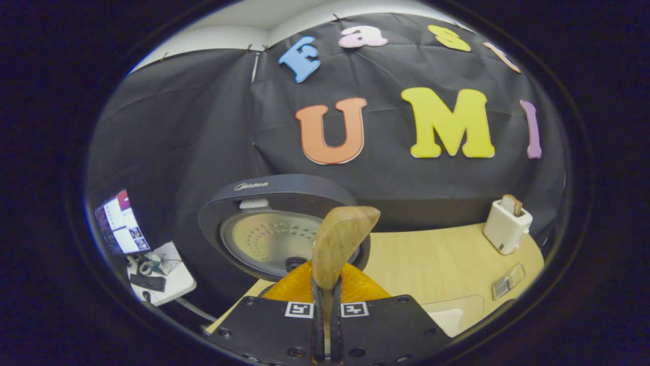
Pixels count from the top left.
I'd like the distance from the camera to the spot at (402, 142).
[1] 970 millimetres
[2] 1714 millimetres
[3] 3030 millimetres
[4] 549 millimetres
4
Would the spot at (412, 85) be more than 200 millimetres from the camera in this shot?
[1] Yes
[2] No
1
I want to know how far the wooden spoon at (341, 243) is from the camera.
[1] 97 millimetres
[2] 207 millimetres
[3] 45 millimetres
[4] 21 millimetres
1
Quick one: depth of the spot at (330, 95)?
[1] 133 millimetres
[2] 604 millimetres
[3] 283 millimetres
2
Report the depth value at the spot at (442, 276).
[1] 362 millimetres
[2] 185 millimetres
1
